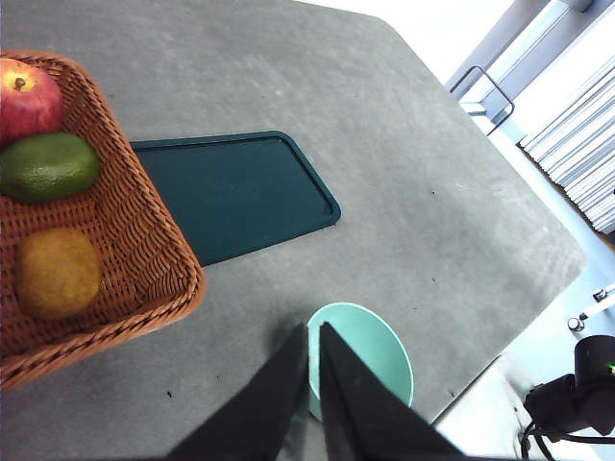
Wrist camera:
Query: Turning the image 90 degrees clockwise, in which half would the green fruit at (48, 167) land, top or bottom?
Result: top
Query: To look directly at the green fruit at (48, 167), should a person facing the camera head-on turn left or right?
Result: right
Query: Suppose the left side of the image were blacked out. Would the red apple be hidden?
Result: yes
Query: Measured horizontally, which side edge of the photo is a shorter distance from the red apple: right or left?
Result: left
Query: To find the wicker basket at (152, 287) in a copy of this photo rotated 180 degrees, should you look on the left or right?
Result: right
